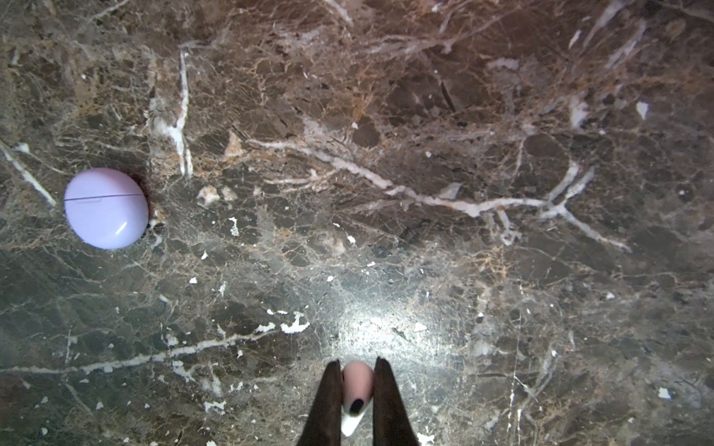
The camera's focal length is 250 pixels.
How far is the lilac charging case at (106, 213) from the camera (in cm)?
15.1
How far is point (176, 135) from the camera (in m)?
0.165
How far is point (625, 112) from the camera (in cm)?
13.2
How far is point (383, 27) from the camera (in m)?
0.140
